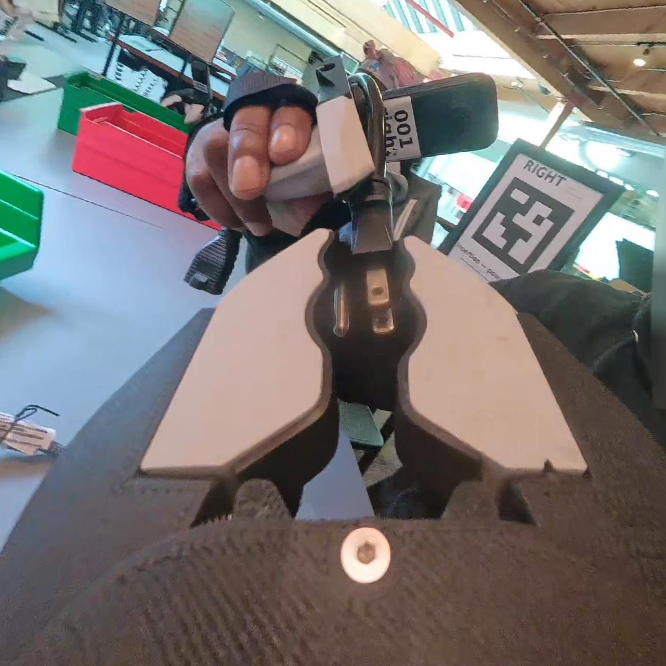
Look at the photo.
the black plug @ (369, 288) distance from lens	121 mm
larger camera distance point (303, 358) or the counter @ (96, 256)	the counter @ (96, 256)
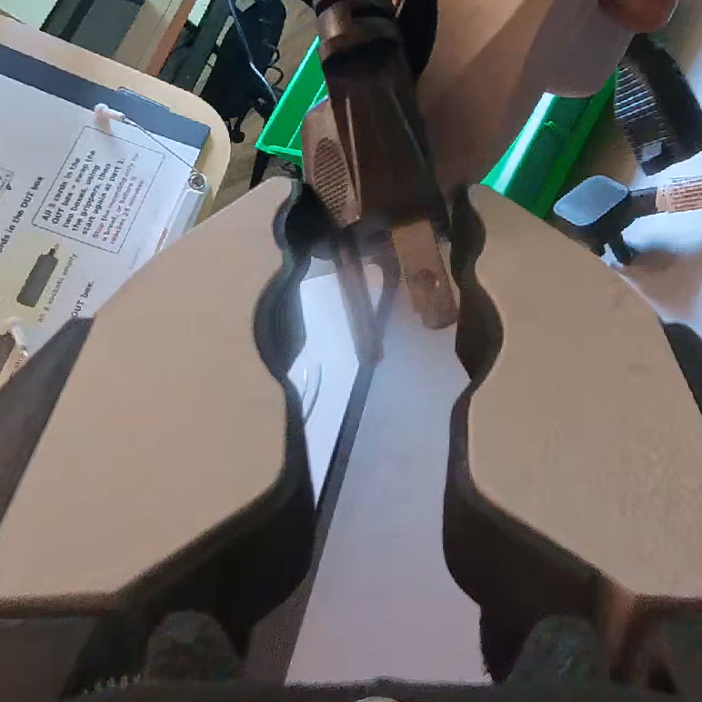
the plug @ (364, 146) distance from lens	115 mm
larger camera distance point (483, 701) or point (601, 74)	point (601, 74)
